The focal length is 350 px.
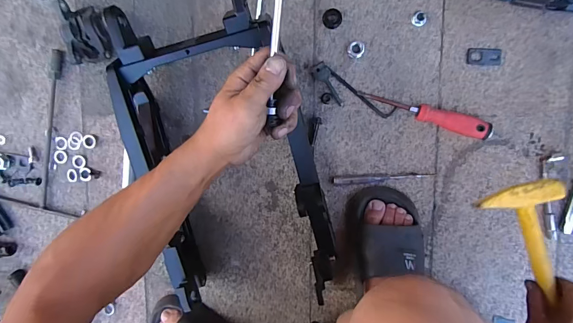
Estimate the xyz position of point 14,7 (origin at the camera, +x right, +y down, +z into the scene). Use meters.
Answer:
(-0.461, -0.261, 0.600)

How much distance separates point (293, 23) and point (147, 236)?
404 mm

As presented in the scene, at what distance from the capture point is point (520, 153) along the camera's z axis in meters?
0.566

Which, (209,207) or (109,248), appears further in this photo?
(209,207)

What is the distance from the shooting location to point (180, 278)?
1.808 ft

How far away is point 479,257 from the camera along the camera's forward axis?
1.932ft

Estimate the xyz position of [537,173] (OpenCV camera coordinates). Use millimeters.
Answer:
(398, 20, 562)

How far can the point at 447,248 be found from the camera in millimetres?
590

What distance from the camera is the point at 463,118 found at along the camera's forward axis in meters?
0.541

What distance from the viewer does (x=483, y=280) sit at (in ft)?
1.942

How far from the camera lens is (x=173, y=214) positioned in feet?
1.138

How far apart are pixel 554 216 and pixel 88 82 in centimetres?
79.4

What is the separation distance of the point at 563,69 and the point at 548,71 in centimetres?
2.2

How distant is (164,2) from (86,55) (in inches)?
6.02

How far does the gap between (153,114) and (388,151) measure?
0.387m

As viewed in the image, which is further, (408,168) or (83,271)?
(408,168)

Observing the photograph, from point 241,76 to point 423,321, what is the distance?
24.6cm

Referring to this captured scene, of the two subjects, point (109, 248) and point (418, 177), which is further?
point (418, 177)

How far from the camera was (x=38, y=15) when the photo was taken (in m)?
0.603

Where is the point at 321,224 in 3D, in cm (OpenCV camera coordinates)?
(5.2, 9.2, 51.9)

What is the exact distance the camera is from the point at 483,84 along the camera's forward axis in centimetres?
56.0
